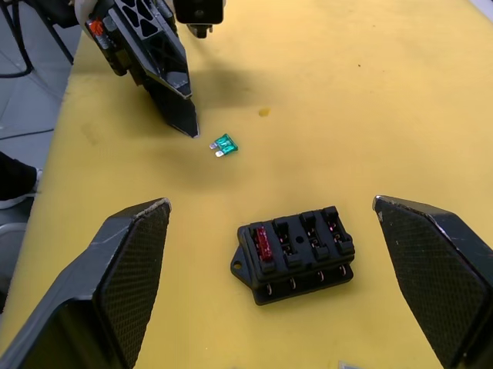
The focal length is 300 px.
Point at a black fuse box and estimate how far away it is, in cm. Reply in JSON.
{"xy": [288, 257], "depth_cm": 16.7}
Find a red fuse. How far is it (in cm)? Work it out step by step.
Pixel: (264, 250)
Edge pixels: (258, 229), (267, 260)
Apparent size = sqrt((267 - 258)**2 + (260 - 229)**2) = 32 px
Actual size ~ 1.9 cm
Distance = focal length * actual size / apparent size = 300 * 1.9 / 32 = 17.8 cm
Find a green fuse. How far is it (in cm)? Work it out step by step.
Pixel: (226, 146)
Edge pixels: (215, 152), (232, 140)
Apparent size = sqrt((232 - 215)**2 + (152 - 140)**2) = 21 px
Actual size ~ 1.8 cm
Distance = focal length * actual size / apparent size = 300 * 1.8 / 21 = 25.7 cm
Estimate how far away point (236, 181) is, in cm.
23.2
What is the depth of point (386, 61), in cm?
32.9
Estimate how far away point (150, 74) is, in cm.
20.3
